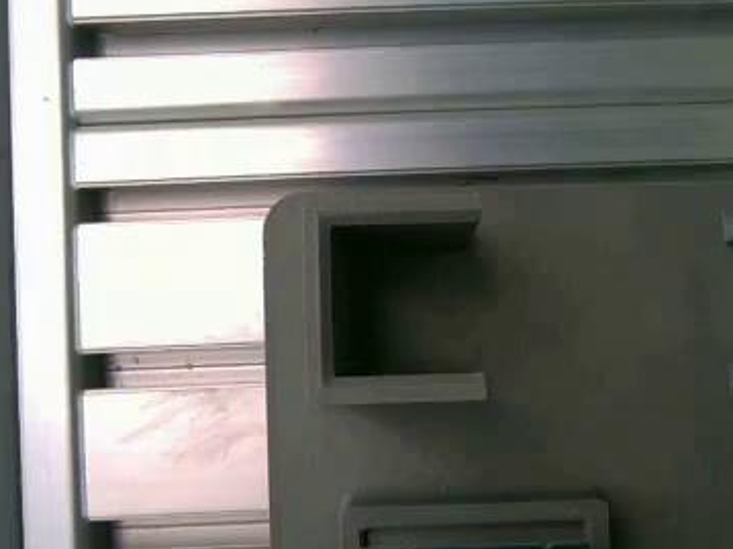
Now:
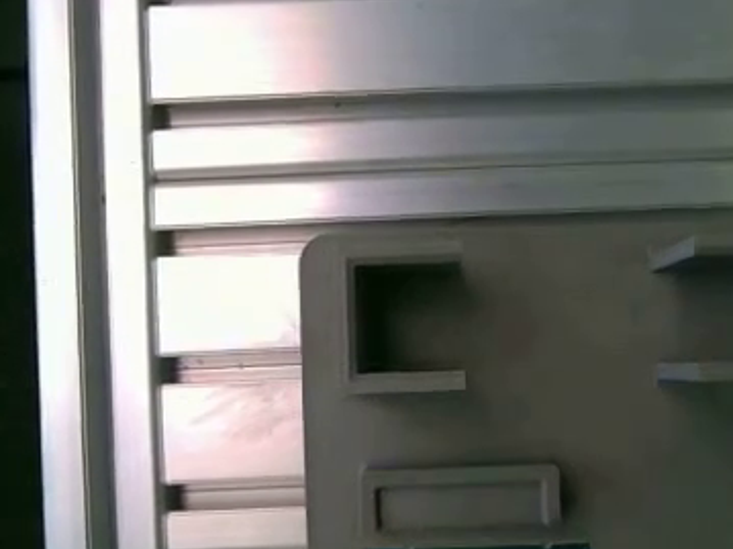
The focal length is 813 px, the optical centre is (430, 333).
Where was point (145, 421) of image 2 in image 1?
[63, 437]
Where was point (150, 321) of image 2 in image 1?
[69, 307]
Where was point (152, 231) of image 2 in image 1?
[72, 190]
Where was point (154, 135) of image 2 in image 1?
[75, 65]
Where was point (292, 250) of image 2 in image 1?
[256, 215]
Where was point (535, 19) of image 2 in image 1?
out of view
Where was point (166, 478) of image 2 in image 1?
[88, 512]
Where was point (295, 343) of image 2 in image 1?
[257, 337]
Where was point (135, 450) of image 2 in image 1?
[48, 474]
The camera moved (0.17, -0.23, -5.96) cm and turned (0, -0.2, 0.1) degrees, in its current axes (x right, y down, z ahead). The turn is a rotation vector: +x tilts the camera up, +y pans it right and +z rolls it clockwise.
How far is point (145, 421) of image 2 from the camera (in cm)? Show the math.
In image 1: (63, 437)
Lens distortion: small
Without the rotation = (63, 437) rotated by (0, 0.2, -0.1) degrees = (67, 437)
Parallax in x = 67 - 145 = -78 px
Pixels from centre = 67 - 430 = -363 px
Depth = (focal length * move right - pixels from centre * move ahead) / parallax = (813 * 0.17 - (-363) * (-5.96)) / (-78) = (138.21 - 2163.48) / (-78) = -2025.27 / (-78) = 26.0 cm
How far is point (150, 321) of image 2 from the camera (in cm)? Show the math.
In image 1: (69, 307)
Lens distortion: small
Without the rotation = (69, 307) rotated by (0, 0.2, -0.1) degrees = (72, 308)
Parallax in x = 72 - 150 = -78 px
Pixels from centre = 72 - 430 = -358 px
Depth = (focal length * move right - pixels from centre * move ahead) / parallax = (813 * 0.17 - (-358) * (-5.96)) / (-78) = (138.21 - 2133.68) / (-78) = -1995.47 / (-78) = 25.6 cm
